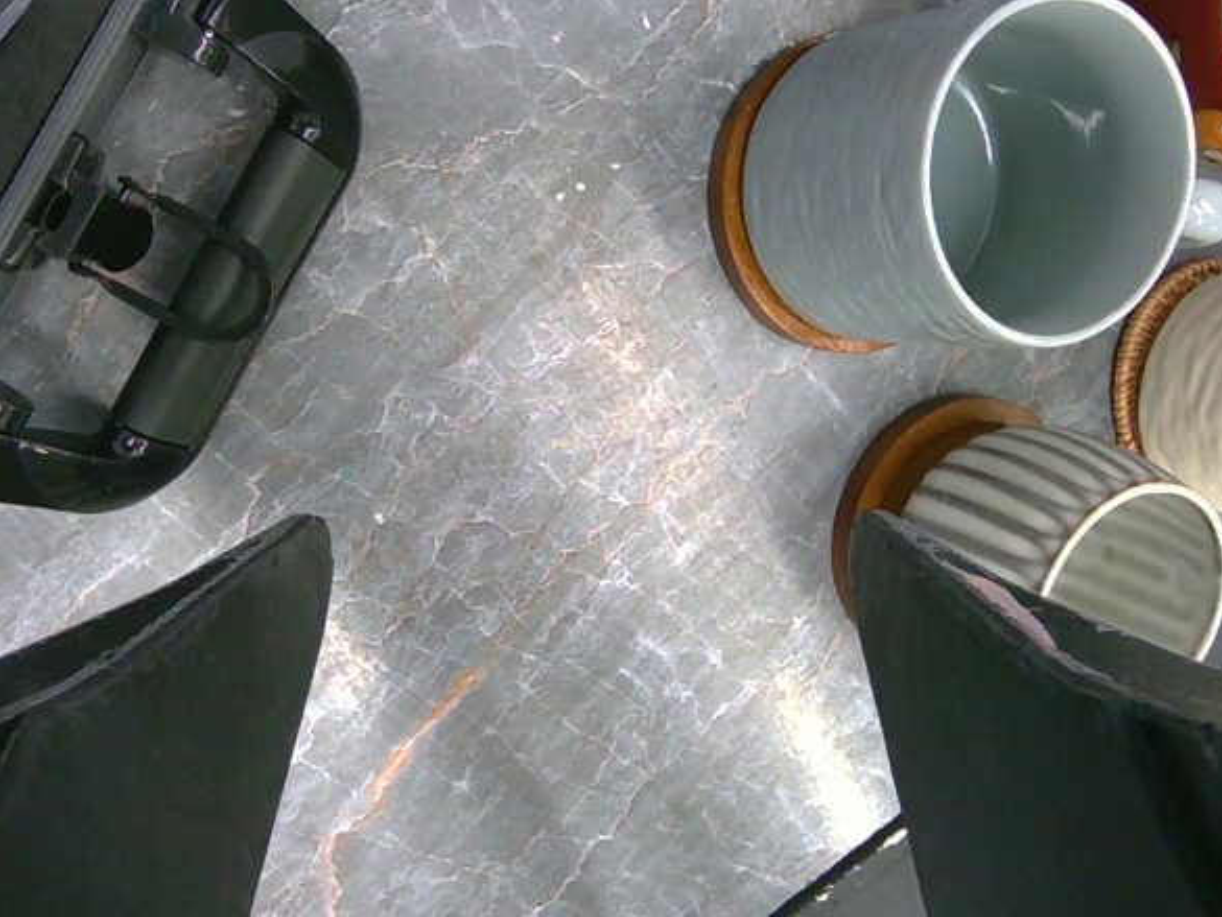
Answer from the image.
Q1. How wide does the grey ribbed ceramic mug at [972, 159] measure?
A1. 3.4 inches.

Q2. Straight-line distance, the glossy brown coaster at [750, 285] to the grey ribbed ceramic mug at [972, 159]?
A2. 3.7 inches.

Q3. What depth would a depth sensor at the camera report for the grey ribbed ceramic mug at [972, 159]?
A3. 12.4 inches.

